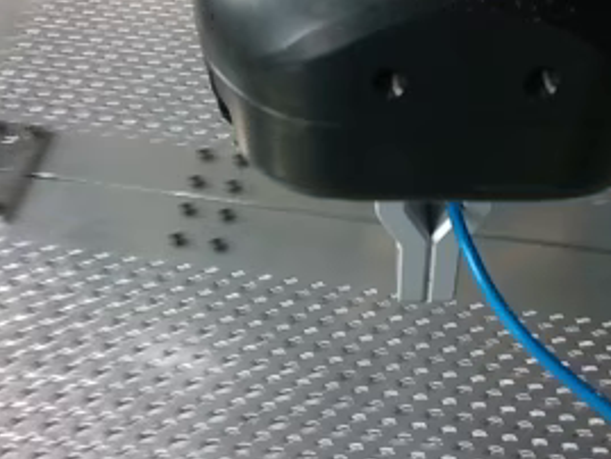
Question: Is pixel column 42, row 19 nearer to the camera than pixel column 14, row 314, or the other way round?
Answer: pixel column 14, row 314

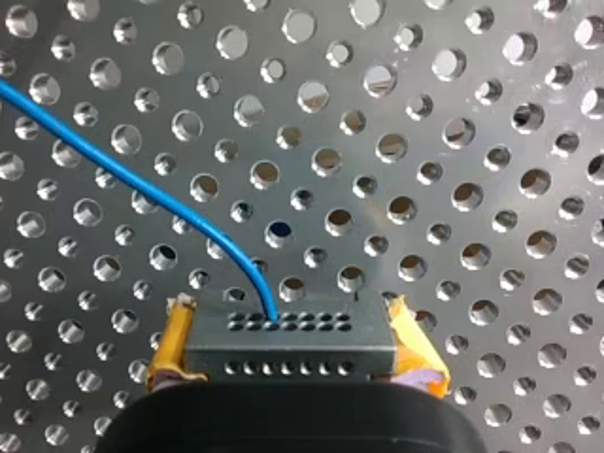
Question: Is the grey connector @ column 291, row 352 nearer to the camera than the perforated table @ column 487, row 142, or the other way round?
Answer: the grey connector

